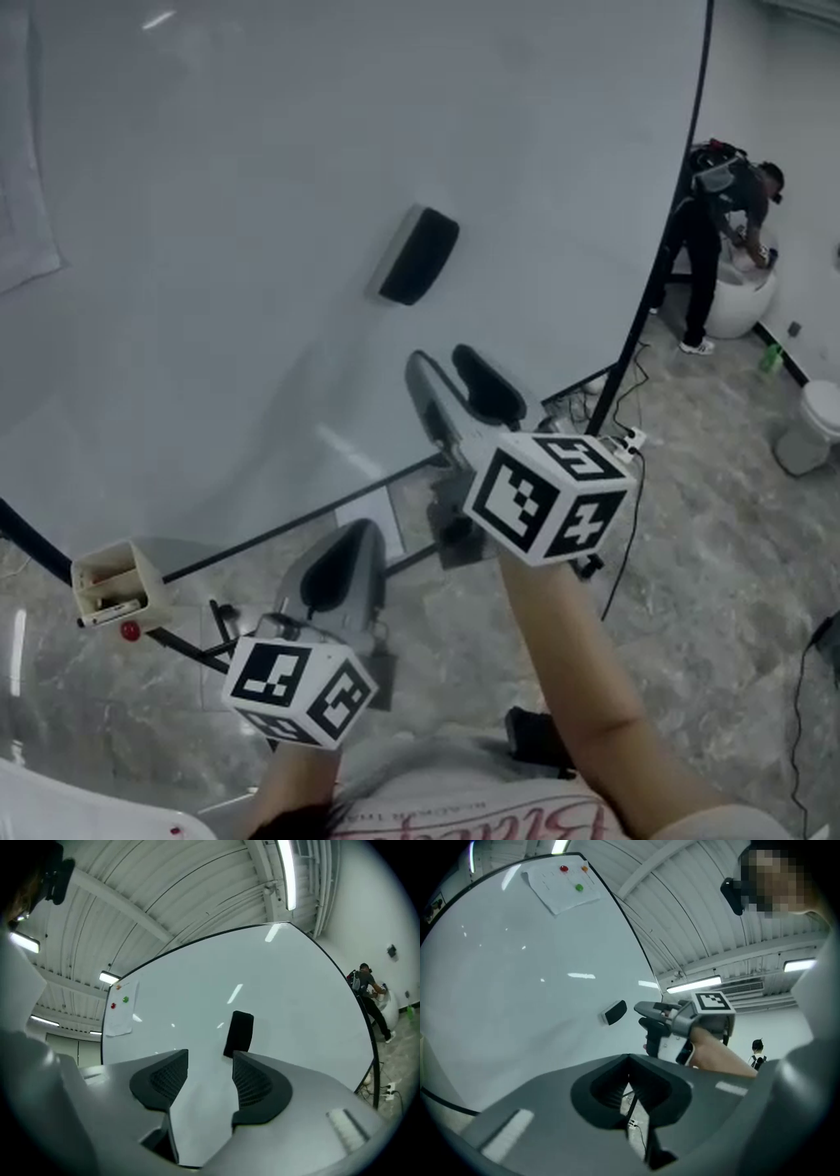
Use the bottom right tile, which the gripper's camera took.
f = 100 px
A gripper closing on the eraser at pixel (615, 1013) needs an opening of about 2 in.
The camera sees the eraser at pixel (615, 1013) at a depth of 14 in.
